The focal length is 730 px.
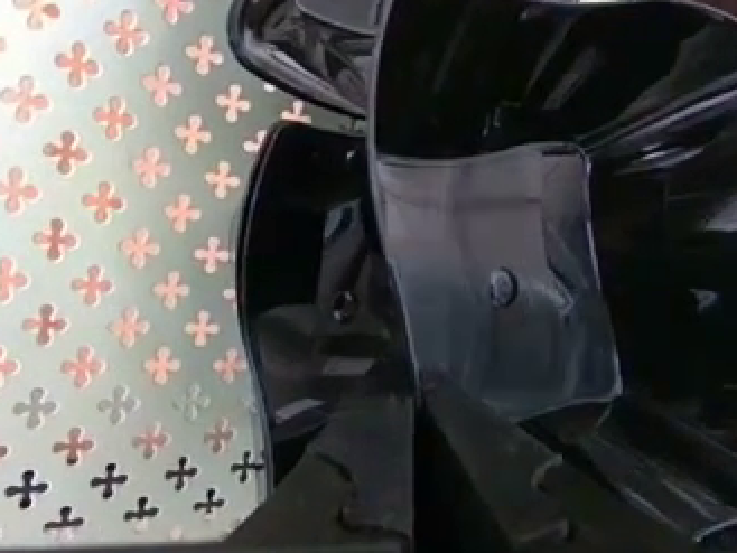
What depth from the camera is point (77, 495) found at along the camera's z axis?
0.139m

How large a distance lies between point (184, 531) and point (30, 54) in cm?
10.0

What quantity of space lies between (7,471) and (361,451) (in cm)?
8.6

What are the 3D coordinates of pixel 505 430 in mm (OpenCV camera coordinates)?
(15, 18, 83)

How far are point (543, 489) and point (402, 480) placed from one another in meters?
0.013

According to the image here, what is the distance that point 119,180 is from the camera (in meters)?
0.133

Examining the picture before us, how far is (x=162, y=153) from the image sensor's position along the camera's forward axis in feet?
0.452

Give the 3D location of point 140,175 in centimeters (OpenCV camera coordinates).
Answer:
(-4.3, -1.9, 13.6)

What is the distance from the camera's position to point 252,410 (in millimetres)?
161

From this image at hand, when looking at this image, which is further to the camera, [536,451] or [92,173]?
[92,173]

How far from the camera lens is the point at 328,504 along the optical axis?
0.065m

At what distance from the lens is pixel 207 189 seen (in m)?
0.145

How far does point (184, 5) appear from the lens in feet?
0.443

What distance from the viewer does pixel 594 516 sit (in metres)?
0.065

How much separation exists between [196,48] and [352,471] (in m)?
0.097

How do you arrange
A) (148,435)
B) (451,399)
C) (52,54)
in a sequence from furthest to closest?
(148,435)
(52,54)
(451,399)

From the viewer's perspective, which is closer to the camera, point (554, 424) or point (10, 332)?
point (10, 332)

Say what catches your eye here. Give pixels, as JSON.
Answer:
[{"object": "plate", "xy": [594, 245]}]
